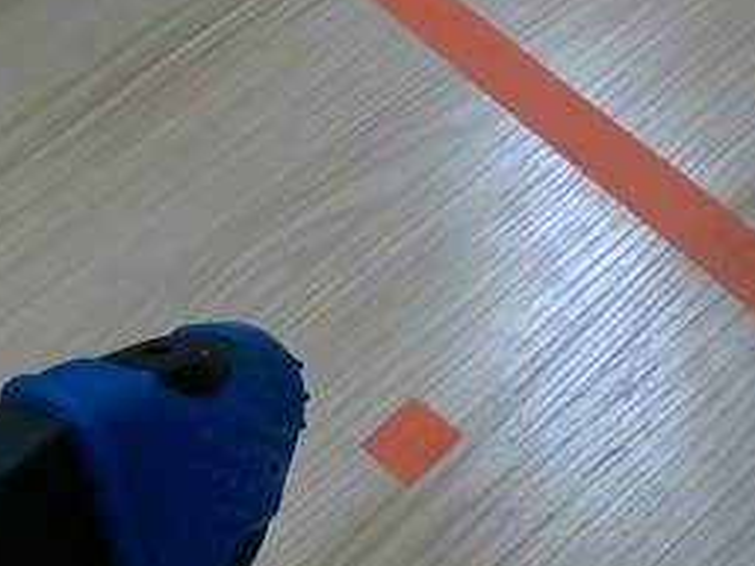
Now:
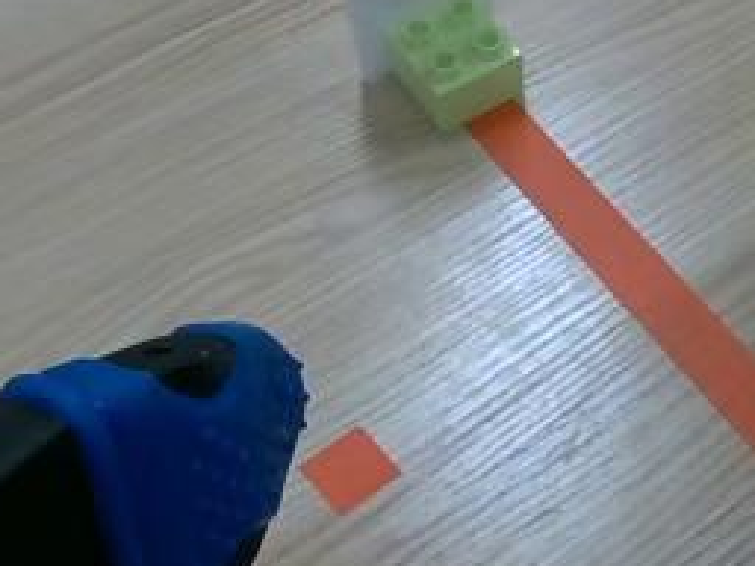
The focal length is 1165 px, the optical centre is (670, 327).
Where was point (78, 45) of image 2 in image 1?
[89, 68]
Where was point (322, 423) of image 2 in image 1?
[378, 397]
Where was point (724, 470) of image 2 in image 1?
out of view
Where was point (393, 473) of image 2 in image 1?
[455, 436]
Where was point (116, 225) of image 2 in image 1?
[151, 236]
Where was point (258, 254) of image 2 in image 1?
[292, 243]
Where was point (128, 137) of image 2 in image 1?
[150, 149]
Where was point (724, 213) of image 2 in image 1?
[751, 128]
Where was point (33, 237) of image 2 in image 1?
[74, 260]
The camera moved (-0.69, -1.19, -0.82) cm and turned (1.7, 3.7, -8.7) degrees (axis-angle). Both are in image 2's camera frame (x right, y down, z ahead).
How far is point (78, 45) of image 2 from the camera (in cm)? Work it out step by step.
Same point in image 1: (89, 68)
Lens distortion: small
With the camera's turn undone = (89, 68) rotated by (-1.7, -3.7, 8.7) degrees = (42, 3)
Disparity in y = 3 - 45 = -42 px
Pixels from centre = 3 - 327 = -324 px
Depth = (focal length * move down - pixels from centre * move ahead) / disparity = (1165 * (-1.19) - (-324) * (-0.82)) / (-42) = (-1386.35 - 265.68) / (-42) = -1652.03 / (-42) = 39.3 cm
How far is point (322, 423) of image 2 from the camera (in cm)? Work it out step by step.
Same point in image 1: (378, 397)
Lens distortion: small
With the camera's turn undone = (378, 397) rotated by (-1.7, -3.7, 8.7) degrees = (286, 382)
Disparity in y = 382 - 423 = -41 px
Pixels from centre = 382 - 327 = 55 px
Depth = (focal length * move down - pixels from centre * move ahead) / disparity = (1165 * (-1.19) - 55 * (-0.82)) / (-41) = (-1386.35 - (-45.1)) / (-41) = -1341.25 / (-41) = 32.7 cm
